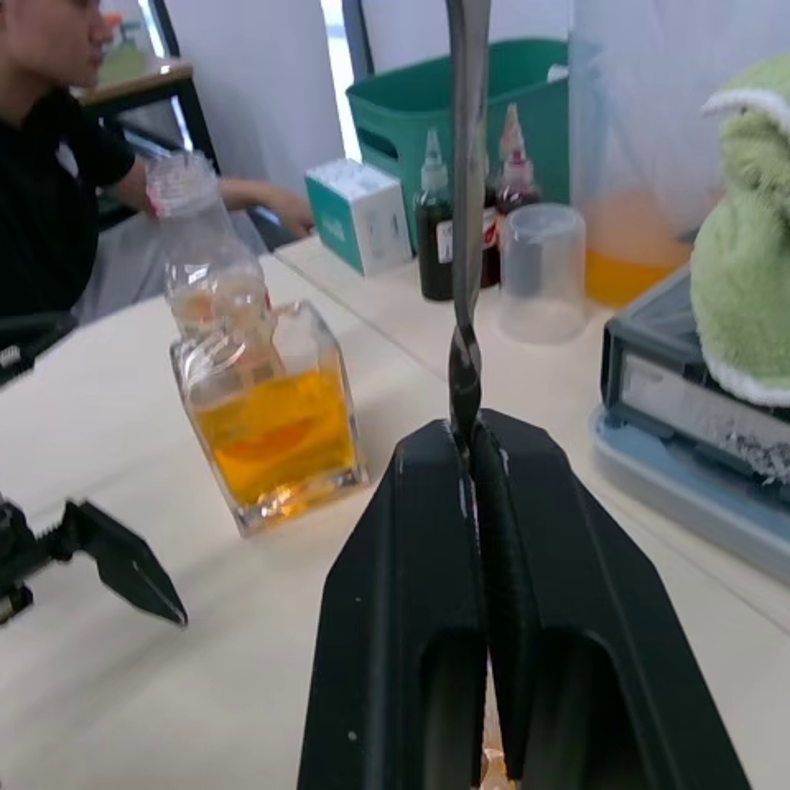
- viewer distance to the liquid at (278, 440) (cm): 37
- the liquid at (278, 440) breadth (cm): 8
